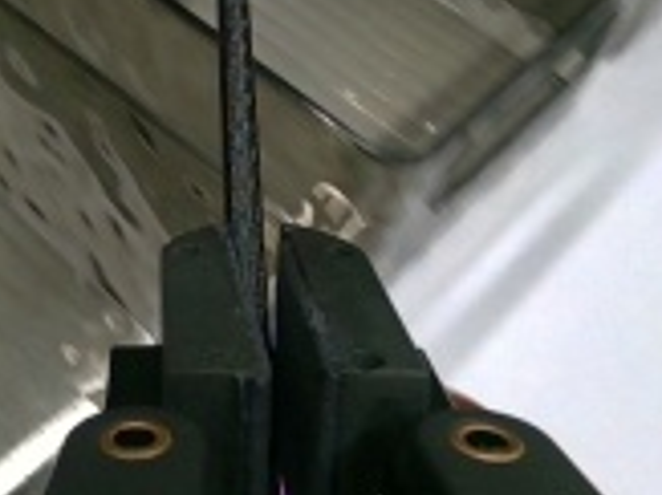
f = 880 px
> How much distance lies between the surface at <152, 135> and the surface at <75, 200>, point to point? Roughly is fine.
5 cm
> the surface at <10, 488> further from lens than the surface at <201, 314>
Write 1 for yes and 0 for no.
1
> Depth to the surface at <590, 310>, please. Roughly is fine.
28 cm
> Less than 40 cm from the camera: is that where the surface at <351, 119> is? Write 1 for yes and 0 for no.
1
